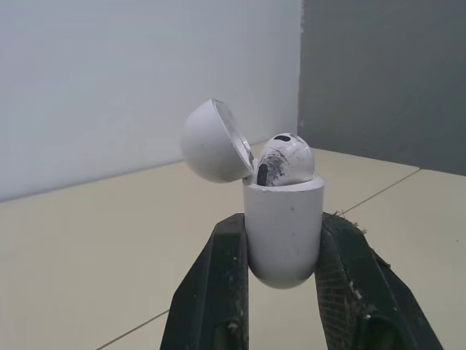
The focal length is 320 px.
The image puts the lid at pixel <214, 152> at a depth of 7 centimeters.
